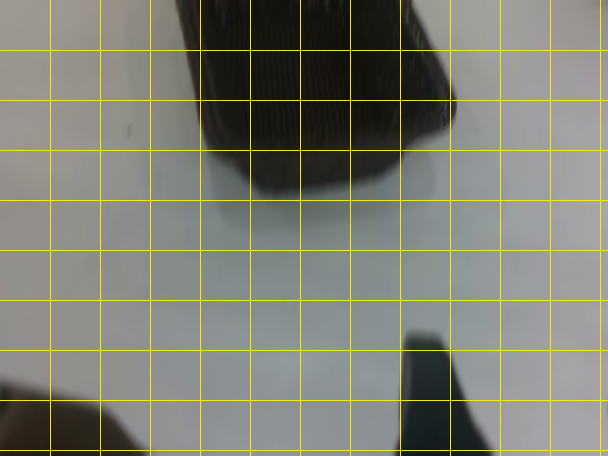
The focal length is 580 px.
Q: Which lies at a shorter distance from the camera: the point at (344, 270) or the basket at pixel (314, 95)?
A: The point at (344, 270)
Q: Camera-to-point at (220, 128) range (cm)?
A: 41.9 centimeters
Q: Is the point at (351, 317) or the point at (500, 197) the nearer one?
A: The point at (351, 317)
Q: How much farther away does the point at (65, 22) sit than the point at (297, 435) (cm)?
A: 18.8 centimeters
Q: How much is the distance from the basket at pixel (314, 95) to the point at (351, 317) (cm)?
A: 23.0 centimeters
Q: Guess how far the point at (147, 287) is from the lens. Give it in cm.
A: 45.6 centimeters
